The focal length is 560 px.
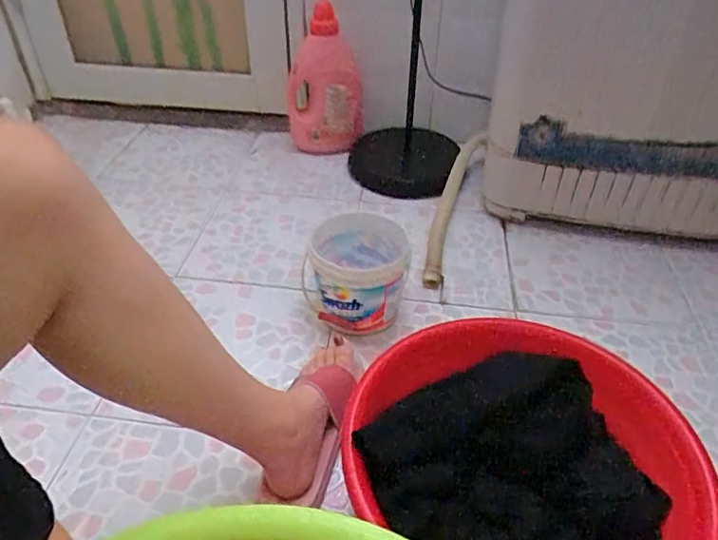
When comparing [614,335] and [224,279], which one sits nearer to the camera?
[614,335]

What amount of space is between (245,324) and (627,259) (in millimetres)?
643

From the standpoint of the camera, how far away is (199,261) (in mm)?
974

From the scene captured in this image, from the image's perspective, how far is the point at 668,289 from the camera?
36.32 inches

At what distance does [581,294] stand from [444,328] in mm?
365

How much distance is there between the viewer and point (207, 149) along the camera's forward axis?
1.258m

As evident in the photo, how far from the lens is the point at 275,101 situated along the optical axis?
4.121 feet

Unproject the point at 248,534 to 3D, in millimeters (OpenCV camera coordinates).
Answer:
(-89, 212, 450)

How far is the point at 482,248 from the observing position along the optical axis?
99.3 centimetres

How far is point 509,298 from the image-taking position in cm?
96.1

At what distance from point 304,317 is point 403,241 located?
193mm

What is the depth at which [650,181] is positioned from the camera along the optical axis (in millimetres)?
948

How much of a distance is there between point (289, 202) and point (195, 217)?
182 millimetres

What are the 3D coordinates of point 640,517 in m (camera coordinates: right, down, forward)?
(0.283, 0.249, 0.564)

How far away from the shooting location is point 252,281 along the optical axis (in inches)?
37.22

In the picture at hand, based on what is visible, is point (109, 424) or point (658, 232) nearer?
point (109, 424)

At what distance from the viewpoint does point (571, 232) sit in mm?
1026

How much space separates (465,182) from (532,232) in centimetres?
17.2

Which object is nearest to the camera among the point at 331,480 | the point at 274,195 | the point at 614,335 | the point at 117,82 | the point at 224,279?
the point at 331,480

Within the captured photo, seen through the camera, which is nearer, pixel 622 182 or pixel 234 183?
pixel 622 182

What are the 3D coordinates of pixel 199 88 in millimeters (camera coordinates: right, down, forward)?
(-365, -415, 1287)

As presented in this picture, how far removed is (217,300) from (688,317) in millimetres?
754

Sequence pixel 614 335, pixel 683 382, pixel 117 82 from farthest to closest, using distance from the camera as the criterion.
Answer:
pixel 117 82, pixel 614 335, pixel 683 382
